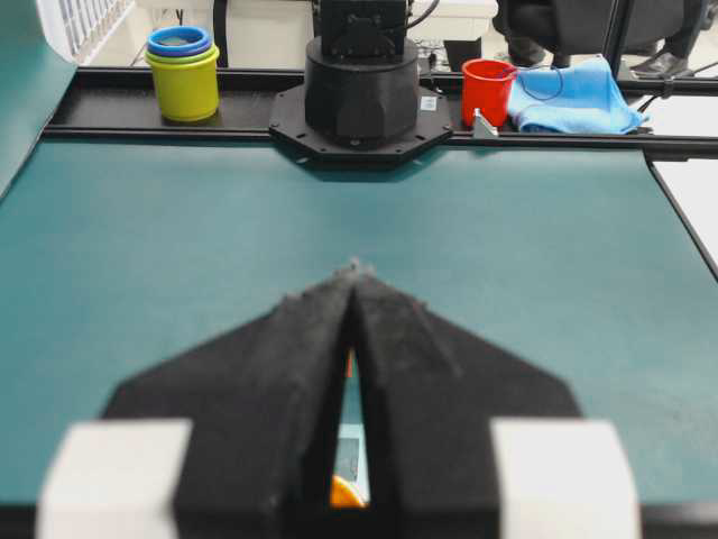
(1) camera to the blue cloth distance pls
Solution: About 88.7 centimeters
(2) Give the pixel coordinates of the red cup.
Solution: (488, 91)
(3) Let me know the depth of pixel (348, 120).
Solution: About 73.9 centimeters
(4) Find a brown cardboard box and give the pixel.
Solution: Can't see any brown cardboard box
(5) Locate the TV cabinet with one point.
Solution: No TV cabinet visible
